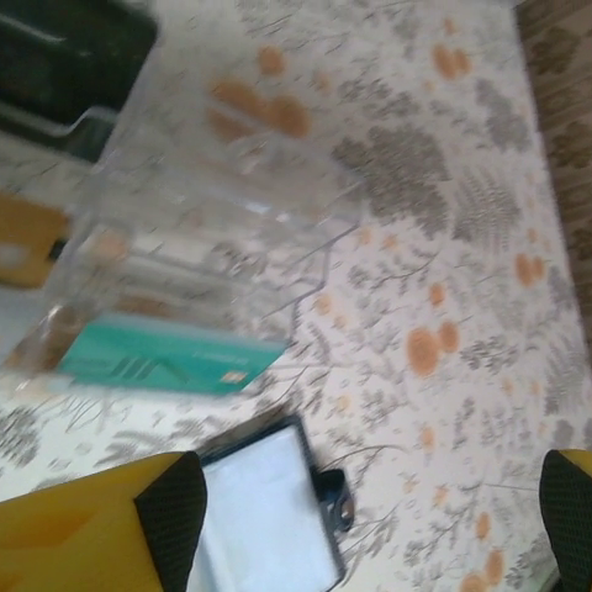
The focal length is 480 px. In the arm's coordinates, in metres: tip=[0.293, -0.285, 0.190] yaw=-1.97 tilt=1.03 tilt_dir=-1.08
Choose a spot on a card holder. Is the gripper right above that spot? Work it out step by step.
Card holder: pixel (263, 518)
Going straight down, the gripper lands at: (90, 453)
Gap right in the picture ~ 0.083 m
Gap up in the picture ~ -0.034 m
Picture right, in the arm's axes = (cos(yaw), sin(yaw)) = (cos(-1.97), sin(-1.97)) = (-0.389, -0.921)
Picture up, in the arm's axes = (-sin(yaw), cos(yaw)) = (0.921, -0.389)
Move = gap right * picture right + gap up * picture up = 0.083 * (-0.389, -0.921) + (-0.034) * (0.921, -0.389) = (-0.064, -0.063) m
Target = tip + move = (0.293, -0.285) + (-0.064, -0.063) = (0.229, -0.348) m
Length of the move = sqrt((-0.064)**2 + (-0.063)**2) = 0.090 m
Lined up (within 0.02 m)? 0.090 >= 0.02, so no
